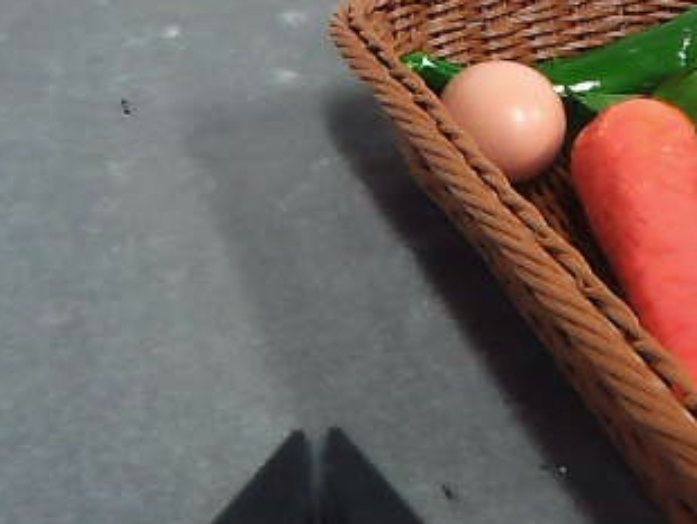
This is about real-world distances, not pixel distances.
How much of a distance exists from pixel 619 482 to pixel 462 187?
0.290ft

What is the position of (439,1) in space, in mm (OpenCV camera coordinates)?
(36, -105, 405)

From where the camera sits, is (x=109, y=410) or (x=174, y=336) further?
(x=174, y=336)

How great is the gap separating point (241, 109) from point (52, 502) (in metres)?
0.228

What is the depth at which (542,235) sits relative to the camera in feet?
0.860

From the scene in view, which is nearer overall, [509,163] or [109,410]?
[109,410]

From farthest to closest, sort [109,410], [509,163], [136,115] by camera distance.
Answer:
[136,115]
[509,163]
[109,410]

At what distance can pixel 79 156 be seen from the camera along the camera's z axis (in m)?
0.424

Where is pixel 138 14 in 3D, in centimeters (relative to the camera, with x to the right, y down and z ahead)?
(-11.5, -13.5, 55.0)

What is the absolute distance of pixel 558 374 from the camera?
12.23 inches

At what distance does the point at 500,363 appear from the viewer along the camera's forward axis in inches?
12.40

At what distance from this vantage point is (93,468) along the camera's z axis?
0.284 metres

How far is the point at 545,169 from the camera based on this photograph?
367 mm

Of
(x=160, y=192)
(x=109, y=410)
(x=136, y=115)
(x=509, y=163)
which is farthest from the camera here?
(x=136, y=115)

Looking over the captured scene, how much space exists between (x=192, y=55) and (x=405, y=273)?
212 mm

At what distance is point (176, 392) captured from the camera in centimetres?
30.8

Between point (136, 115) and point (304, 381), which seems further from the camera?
point (136, 115)

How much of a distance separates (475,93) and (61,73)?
23.0 cm

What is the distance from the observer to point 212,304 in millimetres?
341

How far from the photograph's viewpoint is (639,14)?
43.3 cm

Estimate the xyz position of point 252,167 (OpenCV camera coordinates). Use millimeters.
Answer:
(-39, -39, 414)

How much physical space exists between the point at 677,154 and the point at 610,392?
12.5cm

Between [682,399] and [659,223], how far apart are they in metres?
0.091
